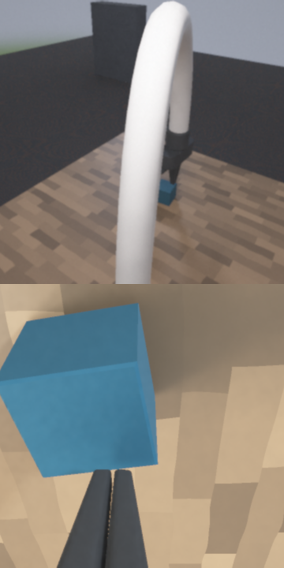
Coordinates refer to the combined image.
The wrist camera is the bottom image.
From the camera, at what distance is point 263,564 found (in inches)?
9.74

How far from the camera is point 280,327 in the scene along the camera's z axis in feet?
0.442

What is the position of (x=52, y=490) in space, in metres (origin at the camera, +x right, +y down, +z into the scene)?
(-0.048, 0.034, 0.196)

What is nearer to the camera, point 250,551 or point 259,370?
point 259,370

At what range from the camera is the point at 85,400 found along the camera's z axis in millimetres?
106

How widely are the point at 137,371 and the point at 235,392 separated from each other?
0.068 metres

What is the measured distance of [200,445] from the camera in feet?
0.571

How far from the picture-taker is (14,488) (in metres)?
0.195

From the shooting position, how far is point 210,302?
5.06 inches

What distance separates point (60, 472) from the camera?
126 mm

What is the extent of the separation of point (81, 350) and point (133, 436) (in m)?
0.031

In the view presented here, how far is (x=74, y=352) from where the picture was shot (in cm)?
10.8

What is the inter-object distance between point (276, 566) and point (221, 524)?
0.219 feet

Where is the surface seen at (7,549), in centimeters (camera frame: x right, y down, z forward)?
(-8.6, 7.9, 23.5)

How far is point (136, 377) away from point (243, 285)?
0.056m

